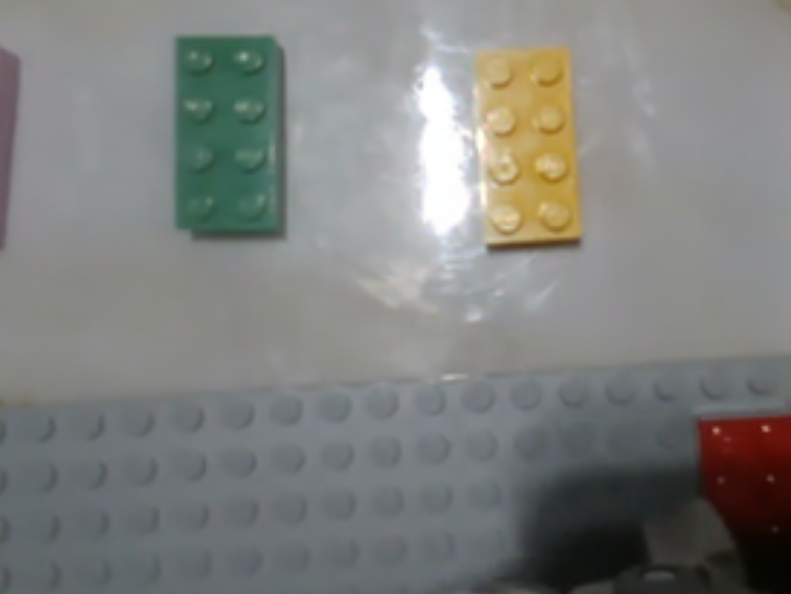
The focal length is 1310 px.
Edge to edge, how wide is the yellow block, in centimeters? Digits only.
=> 1.6
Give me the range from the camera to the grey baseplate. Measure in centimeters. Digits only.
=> 21.3
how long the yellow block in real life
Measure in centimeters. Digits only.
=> 3.2
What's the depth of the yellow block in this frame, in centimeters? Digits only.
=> 21.7
